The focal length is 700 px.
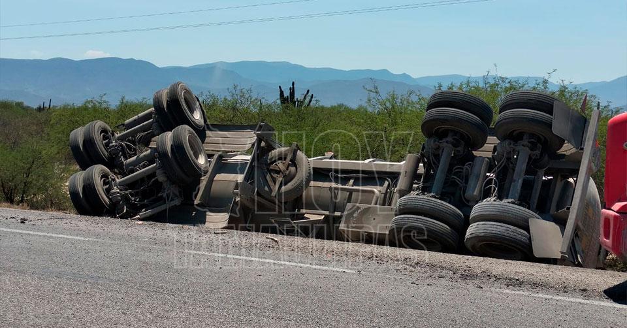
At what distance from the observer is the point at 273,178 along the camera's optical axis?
11.0 m

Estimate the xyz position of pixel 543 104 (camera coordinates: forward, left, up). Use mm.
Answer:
(8930, -2945, 756)

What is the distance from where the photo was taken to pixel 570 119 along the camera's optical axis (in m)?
8.78

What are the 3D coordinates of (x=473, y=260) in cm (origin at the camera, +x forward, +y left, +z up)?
(773, -177, -107)

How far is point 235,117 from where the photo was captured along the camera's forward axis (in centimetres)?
2642

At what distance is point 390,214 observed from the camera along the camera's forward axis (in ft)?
32.6

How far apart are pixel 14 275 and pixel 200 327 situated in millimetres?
2428

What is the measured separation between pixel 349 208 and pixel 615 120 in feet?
16.7

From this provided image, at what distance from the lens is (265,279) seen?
6.23 meters

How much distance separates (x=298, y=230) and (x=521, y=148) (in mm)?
3685

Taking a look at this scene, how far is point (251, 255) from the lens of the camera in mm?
7453

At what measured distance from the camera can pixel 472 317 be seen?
506 centimetres

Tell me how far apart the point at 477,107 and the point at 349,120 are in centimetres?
1409

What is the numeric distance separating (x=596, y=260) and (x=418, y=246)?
85.6 inches

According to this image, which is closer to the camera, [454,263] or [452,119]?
[454,263]

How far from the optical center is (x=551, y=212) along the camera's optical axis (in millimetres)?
9156

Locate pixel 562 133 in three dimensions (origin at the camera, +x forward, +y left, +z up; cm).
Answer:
(866, -308, 38)

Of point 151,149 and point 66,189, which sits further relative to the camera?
point 66,189

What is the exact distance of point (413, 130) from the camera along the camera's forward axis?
17797 millimetres

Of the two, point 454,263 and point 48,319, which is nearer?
point 48,319

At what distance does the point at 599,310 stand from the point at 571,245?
3.05 m

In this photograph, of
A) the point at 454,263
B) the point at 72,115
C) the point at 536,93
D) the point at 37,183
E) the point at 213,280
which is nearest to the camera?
the point at 213,280

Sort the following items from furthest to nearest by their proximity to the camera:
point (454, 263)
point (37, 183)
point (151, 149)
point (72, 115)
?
point (72, 115), point (37, 183), point (151, 149), point (454, 263)
